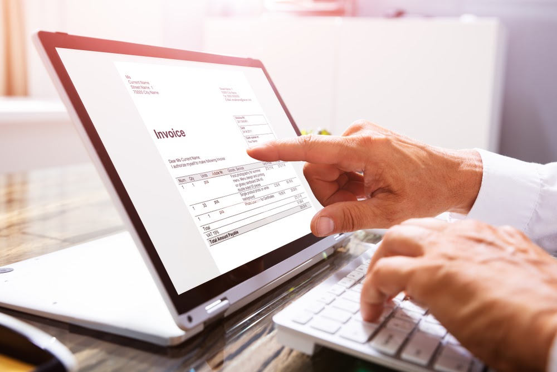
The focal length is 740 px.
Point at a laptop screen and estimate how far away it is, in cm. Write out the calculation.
Location: (194, 163)
Opposite edges: (101, 47), (270, 266)
Span in the image = sqrt((270 - 101)^2 + (266 - 47)^2) = 277 px
Physical span ≈ 19.1 cm
Distance from the camera = focal length * physical span / span in the image = 740 * 19.1 / 277 = 51.0 cm
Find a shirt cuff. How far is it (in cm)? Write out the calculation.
Location: (506, 191)
Opposite edges: (494, 225), (517, 160)
Span in the image = sqrt((517 - 494)^2 + (225 - 160)^2) = 69 px
Physical span ≈ 6.1 cm
Distance from the camera = focal length * physical span / span in the image = 740 * 6.1 / 69 = 65.4 cm
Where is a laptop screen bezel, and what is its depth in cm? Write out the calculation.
Location: (117, 183)
Opposite edges: (88, 38), (237, 283)
Span in the image = sqrt((237 - 88)^2 + (283 - 38)^2) = 287 px
Physical span ≈ 18.2 cm
Distance from the camera = focal length * physical span / span in the image = 740 * 18.2 / 287 = 46.9 cm
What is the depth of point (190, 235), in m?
0.486
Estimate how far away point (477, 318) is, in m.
0.415
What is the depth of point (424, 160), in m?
0.615
